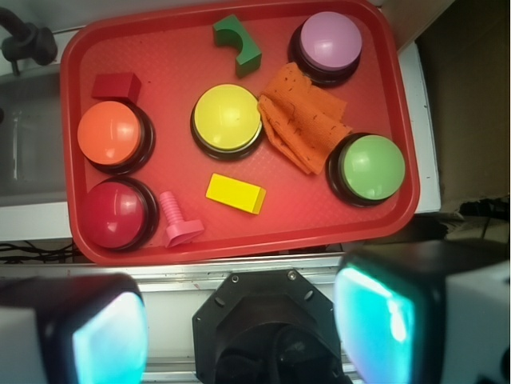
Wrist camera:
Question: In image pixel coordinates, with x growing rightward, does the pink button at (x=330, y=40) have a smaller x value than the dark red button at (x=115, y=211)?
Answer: no

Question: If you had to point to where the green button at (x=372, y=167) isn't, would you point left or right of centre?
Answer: left

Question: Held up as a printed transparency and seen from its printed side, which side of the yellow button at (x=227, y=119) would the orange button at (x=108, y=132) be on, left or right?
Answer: left

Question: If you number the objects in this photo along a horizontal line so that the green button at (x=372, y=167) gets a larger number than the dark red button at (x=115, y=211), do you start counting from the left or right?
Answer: left

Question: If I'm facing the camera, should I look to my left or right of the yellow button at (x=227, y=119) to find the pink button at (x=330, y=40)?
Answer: left

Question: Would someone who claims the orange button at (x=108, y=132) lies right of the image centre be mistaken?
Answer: yes

